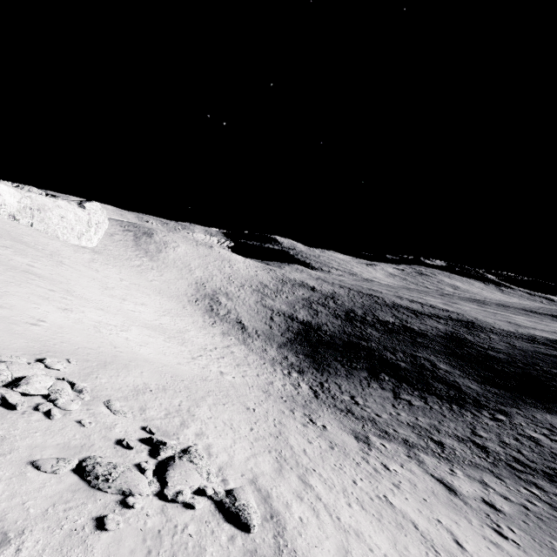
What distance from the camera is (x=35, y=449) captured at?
851 cm

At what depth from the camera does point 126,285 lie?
42281 millimetres

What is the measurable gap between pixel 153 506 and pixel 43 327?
1377cm

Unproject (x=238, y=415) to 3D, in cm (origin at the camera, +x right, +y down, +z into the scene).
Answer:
(-281, 953, 1936)

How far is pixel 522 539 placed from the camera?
1285 centimetres

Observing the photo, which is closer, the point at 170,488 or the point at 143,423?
the point at 170,488

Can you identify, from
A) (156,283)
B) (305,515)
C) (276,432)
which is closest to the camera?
(305,515)

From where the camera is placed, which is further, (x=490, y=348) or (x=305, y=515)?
(x=490, y=348)

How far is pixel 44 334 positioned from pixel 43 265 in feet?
48.4

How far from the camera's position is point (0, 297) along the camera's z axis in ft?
55.1

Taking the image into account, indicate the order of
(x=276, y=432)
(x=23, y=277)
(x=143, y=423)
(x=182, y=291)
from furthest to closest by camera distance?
(x=182, y=291) > (x=23, y=277) > (x=276, y=432) > (x=143, y=423)

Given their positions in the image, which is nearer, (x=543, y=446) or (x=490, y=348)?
(x=543, y=446)

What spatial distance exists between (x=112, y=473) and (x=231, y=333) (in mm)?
39146

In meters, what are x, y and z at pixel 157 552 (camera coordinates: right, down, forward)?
(-2.98, 6.78, 6.89)

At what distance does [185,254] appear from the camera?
71.7m

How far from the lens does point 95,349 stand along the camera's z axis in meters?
17.8

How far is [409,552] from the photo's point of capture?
1031 cm

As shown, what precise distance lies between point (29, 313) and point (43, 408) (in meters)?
9.77

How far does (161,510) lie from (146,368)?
502 inches

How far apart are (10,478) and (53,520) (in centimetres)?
178

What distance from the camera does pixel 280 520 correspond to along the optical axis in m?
9.80

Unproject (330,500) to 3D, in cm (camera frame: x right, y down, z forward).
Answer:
(227, 974, 1220)

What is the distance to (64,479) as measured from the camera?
790 cm
